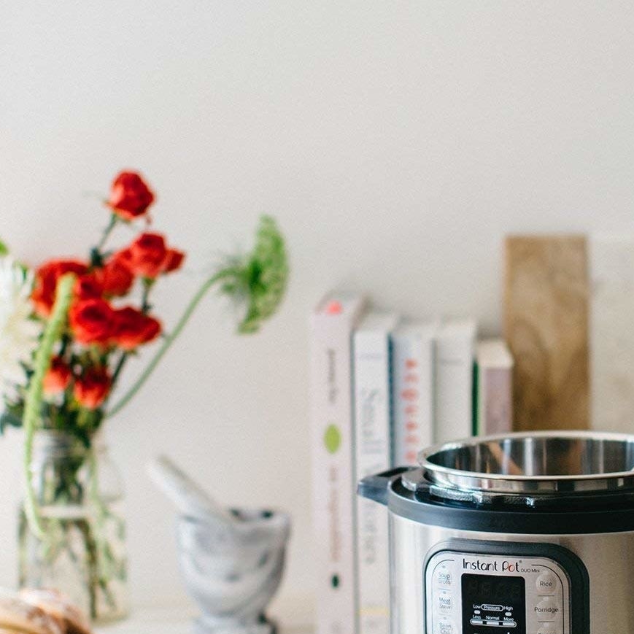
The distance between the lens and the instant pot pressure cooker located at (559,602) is 1.44 m.
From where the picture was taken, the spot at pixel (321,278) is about 2.05 m away.
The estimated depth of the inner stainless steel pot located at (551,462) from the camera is 1.66 m.
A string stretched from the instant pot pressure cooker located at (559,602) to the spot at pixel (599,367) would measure 0.64 m.
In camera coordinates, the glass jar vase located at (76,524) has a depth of 1.93 m.
